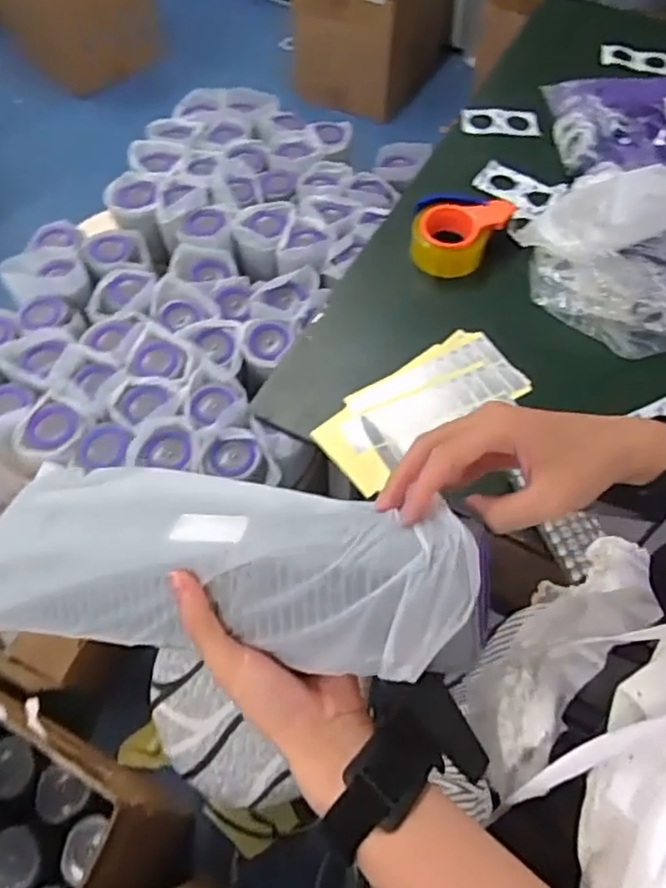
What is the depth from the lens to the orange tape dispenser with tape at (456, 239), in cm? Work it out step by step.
Edges: (413, 219), (511, 219)
True size across the line of sight ≈ 14.1 cm
Apparent size = 511 - 413 = 98 px
Focal length ≈ 660 px
Depth = focal length × true size / apparent size = 660 × 14.1 / 98 = 95.0 cm
